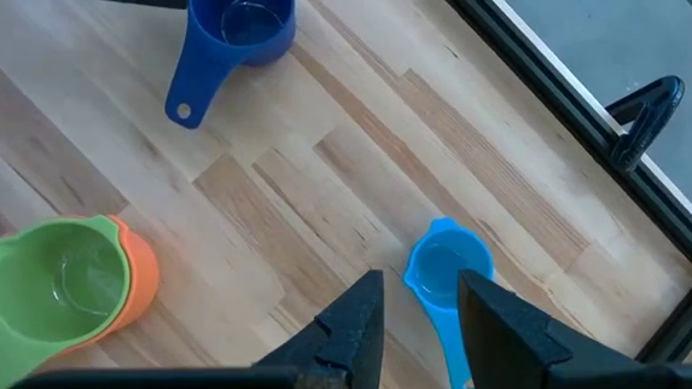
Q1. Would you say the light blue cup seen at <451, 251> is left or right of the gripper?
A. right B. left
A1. A

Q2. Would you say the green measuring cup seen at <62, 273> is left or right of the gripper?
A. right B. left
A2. B

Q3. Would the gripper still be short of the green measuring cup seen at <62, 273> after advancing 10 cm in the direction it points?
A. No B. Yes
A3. B

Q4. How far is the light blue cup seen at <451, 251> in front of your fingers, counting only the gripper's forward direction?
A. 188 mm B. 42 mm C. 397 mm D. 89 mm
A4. A

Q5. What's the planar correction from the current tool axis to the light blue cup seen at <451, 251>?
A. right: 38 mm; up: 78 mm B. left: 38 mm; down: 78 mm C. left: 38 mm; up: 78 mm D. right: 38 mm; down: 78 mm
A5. D

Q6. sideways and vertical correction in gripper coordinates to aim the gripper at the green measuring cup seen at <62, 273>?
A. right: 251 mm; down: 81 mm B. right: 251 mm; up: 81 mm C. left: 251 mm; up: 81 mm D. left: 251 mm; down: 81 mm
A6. D

